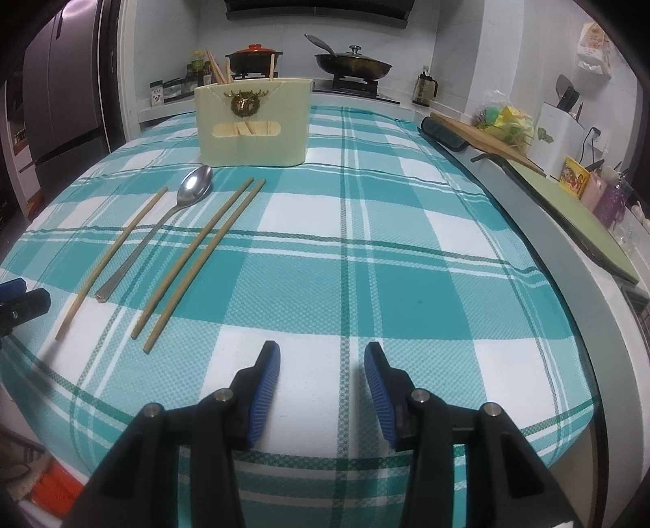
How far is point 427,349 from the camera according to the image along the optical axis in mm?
150

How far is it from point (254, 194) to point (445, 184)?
0.293m

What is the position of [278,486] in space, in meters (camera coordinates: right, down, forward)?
(-0.020, 0.098, 0.088)

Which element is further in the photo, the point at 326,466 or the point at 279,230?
the point at 279,230

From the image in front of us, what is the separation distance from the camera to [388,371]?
9.4cm

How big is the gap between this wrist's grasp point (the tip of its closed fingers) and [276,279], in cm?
7.2

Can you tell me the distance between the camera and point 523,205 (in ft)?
0.812

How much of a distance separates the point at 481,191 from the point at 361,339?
1.229ft

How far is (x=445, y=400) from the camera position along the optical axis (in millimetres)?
125

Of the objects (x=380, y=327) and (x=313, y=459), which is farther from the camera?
(x=380, y=327)

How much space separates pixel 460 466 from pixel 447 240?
21.1 centimetres

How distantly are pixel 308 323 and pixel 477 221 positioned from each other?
0.869ft

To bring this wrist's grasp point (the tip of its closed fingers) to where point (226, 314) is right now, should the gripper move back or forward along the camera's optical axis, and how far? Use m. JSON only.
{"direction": "forward", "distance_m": 0.027}

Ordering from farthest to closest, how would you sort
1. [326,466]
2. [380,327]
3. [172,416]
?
[380,327]
[326,466]
[172,416]

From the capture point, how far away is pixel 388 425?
0.071 metres

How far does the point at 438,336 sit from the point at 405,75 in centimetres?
141.0

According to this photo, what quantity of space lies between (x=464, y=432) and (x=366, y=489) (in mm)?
64

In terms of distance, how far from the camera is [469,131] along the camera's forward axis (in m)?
0.407

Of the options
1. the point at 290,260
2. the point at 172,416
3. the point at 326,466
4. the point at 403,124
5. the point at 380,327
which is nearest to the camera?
the point at 172,416

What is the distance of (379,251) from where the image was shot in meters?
0.212

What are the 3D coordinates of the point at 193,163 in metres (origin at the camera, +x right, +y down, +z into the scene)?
(-0.200, -0.184, 0.323)

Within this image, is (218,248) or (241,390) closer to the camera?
(241,390)

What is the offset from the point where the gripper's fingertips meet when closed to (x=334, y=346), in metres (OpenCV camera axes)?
(0.007, 0.003, 0.018)

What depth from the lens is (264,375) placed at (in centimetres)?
8.9

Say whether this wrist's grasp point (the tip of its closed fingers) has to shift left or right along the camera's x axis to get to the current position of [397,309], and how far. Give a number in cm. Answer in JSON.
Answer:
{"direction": "right", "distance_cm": 5.4}

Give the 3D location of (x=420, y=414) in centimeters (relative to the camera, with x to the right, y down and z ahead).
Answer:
(3.2, 4.3, 6.8)

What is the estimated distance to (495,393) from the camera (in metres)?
0.125
